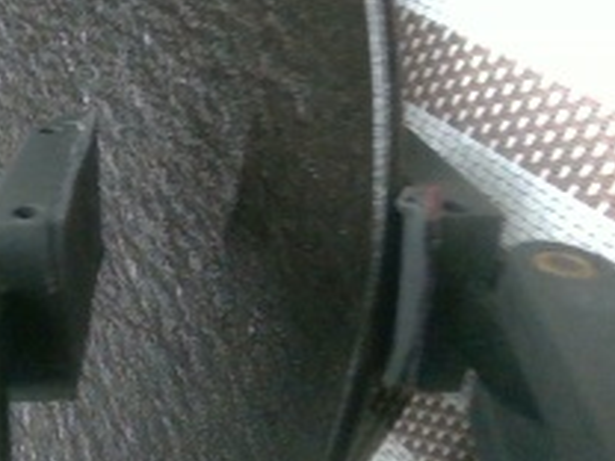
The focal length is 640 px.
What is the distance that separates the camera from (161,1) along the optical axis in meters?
0.137

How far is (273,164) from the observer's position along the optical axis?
10.9 centimetres

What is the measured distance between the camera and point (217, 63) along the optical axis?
4.78 inches

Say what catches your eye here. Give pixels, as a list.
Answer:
- plate (178, 75)

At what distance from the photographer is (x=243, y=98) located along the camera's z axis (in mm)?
115

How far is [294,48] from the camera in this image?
0.105 metres

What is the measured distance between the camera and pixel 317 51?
0.335ft
